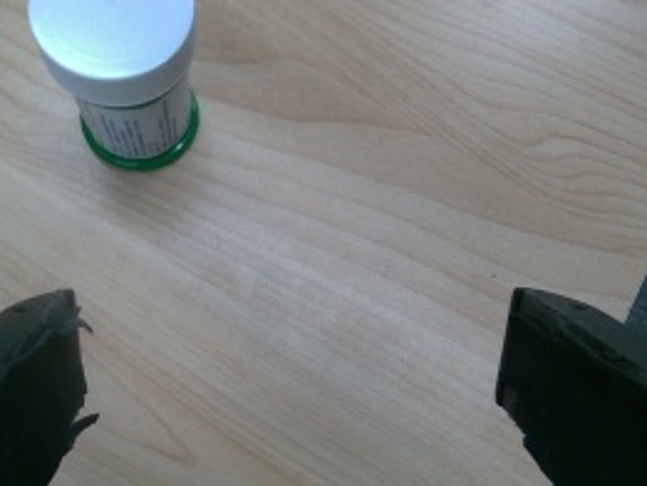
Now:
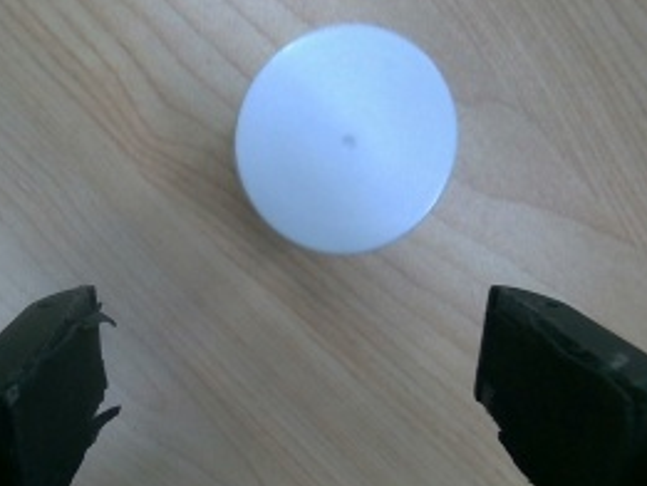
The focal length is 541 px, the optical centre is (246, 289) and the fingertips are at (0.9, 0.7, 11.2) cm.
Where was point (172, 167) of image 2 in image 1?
[32, 152]
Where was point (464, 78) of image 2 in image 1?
[247, 47]
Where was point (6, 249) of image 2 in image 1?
out of view
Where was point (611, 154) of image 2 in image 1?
[378, 74]
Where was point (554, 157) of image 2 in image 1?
[335, 84]
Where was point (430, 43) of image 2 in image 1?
[213, 30]
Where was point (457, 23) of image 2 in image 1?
[229, 15]
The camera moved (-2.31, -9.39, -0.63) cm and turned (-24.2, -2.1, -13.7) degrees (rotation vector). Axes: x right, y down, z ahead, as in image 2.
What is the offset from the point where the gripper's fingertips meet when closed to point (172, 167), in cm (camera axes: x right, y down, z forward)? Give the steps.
Same point in image 1: (32, 152)
Lens distortion: small
Corrected for the turn = (32, 152) rotated by (24.2, 2.1, 13.7) degrees = (82, -196)
Parallax in y = -196 − 167 = -363 px
Pixels from centre = -196 − 289 = -485 px
Depth = (focal length × move down − pixels from centre × move ahead) ÷ parallax = (541 × (-9.39) − (-485) × (-0.63)) ÷ (-363) = (-5079.99 − 305.55) ÷ (-363) = -5385.54 ÷ (-363) = 14.8 cm
Right of the camera = (x − centre x) × depth ÷ focal length = (172 − 246) × 14.8 ÷ 541 = -2.0 cm
Down from the camera = (y − centre y) × depth ÷ focal length = (167 − 289) × 14.8 ÷ 541 = -3.3 cm
Offset = (right, down, depth) − fingertips = (-2.0, -3.3, 14.8) − (0.9, 0.7, 11.2) = (-2.9, -4.0, 3.6) cm
Would the fingertips close on that exact spot? no
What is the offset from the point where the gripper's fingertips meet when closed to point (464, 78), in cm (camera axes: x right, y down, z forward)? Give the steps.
Same point in image 1: (247, 47)
Lens distortion: small
Corrected for the turn = (247, 47) rotated by (24.2, 2.1, 13.7) degrees = (384, -303)
Parallax in y = -303 − 78 = -381 px
Pixels from centre = -303 − 289 = -592 px
Depth = (focal length × move down − pixels from centre × move ahead) ÷ parallax = (541 × (-9.39) − (-592) × (-0.63)) ÷ (-381) = (-5079.99 − 372.96) ÷ (-381) = -5452.95 ÷ (-381) = 14.3 cm
Right of the camera = (x − centre x) × depth ÷ focal length = (464 − 246) × 14.3 ÷ 541 = 5.8 cm
Down from the camera = (y − centre y) × depth ÷ focal length = (78 − 289) × 14.3 ÷ 541 = -5.6 cm
Offset = (right, down, depth) − fingertips = (5.8, -5.6, 14.3) − (0.9, 0.7, 11.2) = (4.9, -6.3, 3.1) cm
Would the fingertips close on that exact spot? no
